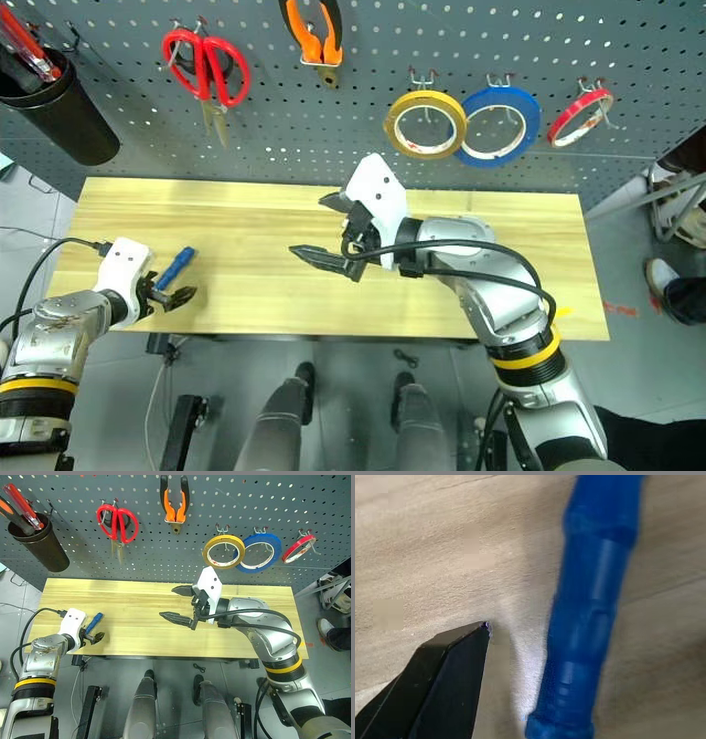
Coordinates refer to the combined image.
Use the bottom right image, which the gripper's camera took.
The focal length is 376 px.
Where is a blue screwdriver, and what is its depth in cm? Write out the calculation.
Position in the image: (591, 580)
Edge pixels: (549, 618), (611, 630)
Apparent span = √((611 − 549)² + (630 − 618)²) = 63 px
True span ≈ 1.6 cm
Distance = focal length × true span / apparent span = 376 × 1.6 / 63 = 9.5 cm
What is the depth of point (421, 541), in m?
0.111
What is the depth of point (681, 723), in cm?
10.7
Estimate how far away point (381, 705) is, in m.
0.065
